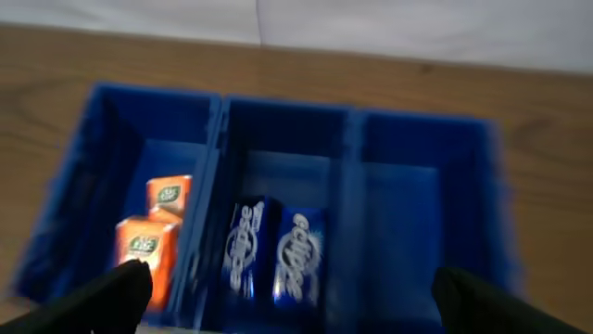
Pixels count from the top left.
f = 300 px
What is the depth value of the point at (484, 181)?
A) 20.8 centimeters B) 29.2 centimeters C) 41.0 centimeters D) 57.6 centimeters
A
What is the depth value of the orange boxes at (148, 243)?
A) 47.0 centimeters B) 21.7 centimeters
B
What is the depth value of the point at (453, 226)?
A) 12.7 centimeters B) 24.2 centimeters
B
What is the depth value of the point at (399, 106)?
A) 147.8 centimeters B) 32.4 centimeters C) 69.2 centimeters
B
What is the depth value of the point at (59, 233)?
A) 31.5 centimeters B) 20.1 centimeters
B
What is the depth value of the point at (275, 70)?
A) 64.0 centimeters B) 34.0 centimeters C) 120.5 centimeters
B
